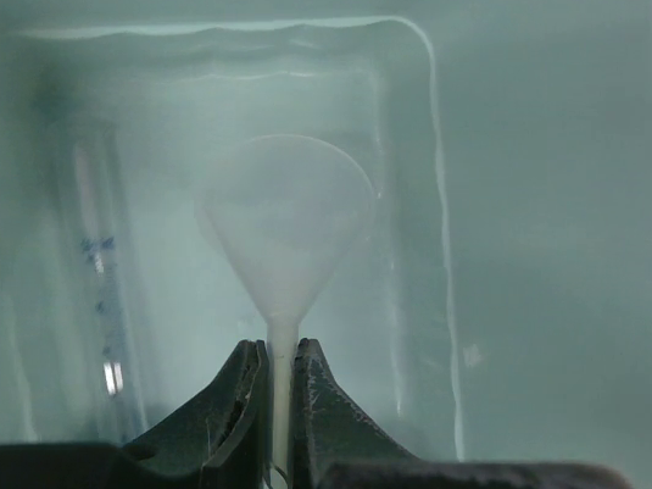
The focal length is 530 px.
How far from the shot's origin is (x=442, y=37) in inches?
8.27

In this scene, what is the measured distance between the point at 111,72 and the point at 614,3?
0.606ft

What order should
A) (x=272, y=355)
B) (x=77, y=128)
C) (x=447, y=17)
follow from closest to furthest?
(x=272, y=355) → (x=447, y=17) → (x=77, y=128)

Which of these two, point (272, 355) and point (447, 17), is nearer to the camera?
point (272, 355)

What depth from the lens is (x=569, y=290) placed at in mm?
168

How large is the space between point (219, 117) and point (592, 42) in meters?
0.153

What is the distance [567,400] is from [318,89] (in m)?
0.168

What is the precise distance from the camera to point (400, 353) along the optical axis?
0.893 ft

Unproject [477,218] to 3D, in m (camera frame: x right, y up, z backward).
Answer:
(0.060, 0.010, -0.212)

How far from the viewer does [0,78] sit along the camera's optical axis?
187 mm

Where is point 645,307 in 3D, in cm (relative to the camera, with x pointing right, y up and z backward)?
(8.7, -1.7, -14.3)

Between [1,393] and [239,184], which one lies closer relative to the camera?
[1,393]

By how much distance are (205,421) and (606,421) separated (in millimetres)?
133

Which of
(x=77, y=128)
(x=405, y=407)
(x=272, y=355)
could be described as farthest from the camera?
(x=405, y=407)

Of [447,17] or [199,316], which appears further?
[199,316]

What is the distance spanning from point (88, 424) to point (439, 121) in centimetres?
20.7

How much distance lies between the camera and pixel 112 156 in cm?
22.7

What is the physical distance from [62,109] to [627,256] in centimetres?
21.7

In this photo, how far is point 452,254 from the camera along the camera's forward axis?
232mm

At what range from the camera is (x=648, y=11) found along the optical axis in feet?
0.428

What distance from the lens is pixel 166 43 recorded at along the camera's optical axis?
0.671 feet

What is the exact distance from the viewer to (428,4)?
202mm

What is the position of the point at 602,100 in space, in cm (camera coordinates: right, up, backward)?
(7.6, 3.9, -14.6)
